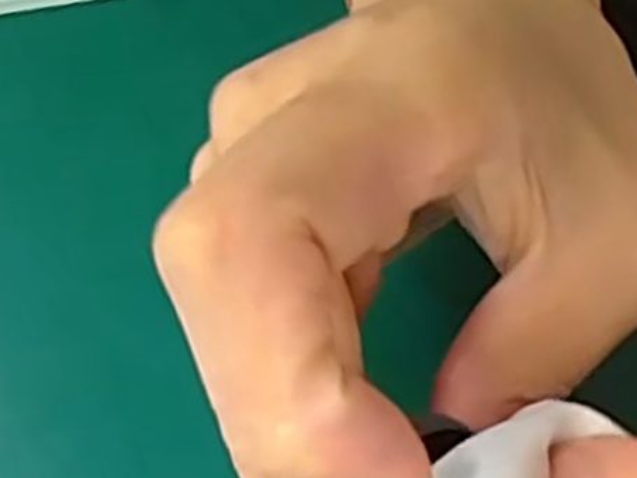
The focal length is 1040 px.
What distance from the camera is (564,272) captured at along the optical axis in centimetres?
16.0

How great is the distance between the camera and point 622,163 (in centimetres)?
16.0

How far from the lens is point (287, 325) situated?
10.8 cm

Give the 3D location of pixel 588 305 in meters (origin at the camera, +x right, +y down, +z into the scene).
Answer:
(0.040, 0.010, 0.160)

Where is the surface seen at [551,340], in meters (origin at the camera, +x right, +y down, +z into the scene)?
(0.035, 0.016, 0.159)

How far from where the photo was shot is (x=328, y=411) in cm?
10.9

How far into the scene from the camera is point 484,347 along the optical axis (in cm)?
16.0

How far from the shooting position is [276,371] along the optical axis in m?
0.108

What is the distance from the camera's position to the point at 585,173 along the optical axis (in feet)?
0.522

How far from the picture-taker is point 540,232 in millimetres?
159

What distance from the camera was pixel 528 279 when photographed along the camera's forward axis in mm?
160

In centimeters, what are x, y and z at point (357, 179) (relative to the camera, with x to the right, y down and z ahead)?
(0.4, -0.7, 11.9)
